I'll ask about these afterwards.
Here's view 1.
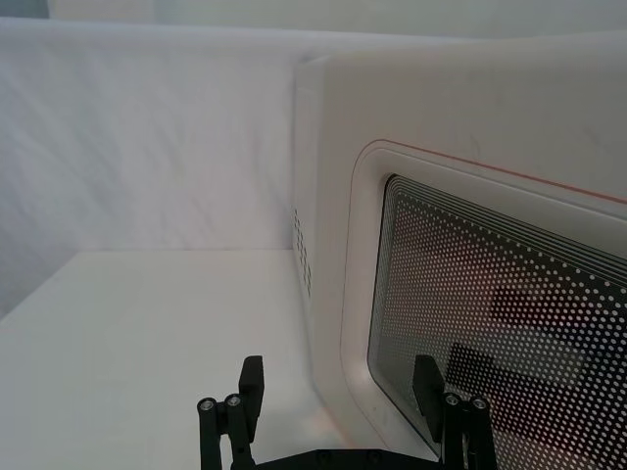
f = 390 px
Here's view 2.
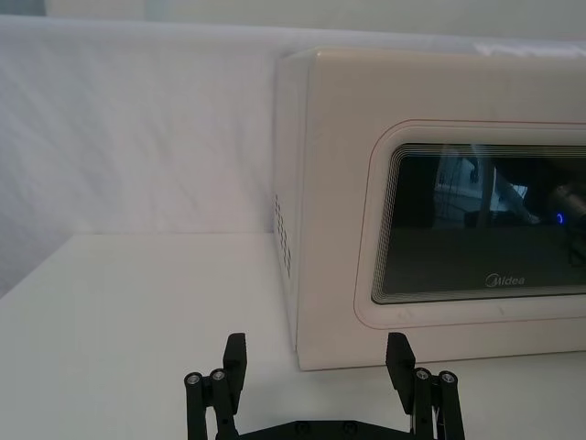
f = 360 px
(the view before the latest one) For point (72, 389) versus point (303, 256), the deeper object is point (303, 256).
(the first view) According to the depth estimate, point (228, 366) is 35 centimetres from the camera.
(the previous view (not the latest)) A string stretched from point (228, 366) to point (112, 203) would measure 31 centimetres.
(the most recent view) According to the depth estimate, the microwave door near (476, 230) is 27 centimetres from the camera.
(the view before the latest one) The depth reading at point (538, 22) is 60 centimetres.
